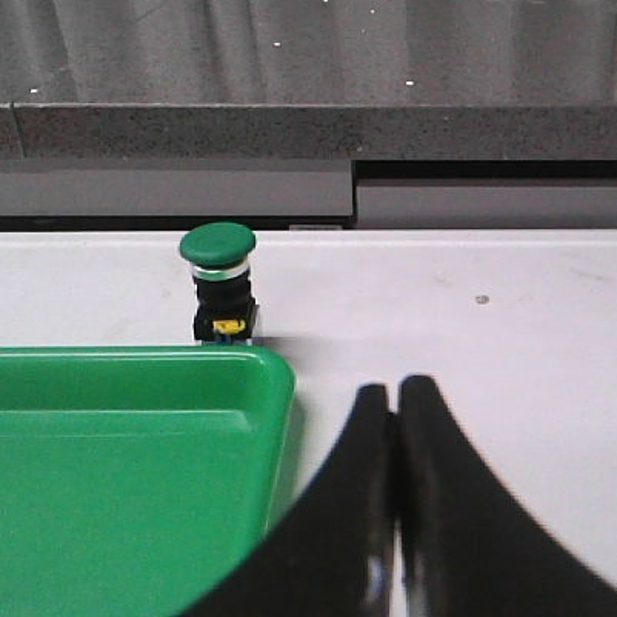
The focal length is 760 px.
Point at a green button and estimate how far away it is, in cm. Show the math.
Pixel: (217, 243)
Endpoints: (180, 244), (254, 244)
Span in pixels = 254 − 180 = 74 px
Actual span ≈ 3.6 cm
Depth = focal length × actual span ÷ span in pixels = 760 × 3.6 ÷ 74 = 37.0 cm
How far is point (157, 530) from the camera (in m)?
0.32
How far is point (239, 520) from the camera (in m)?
0.29
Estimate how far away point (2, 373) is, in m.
0.38
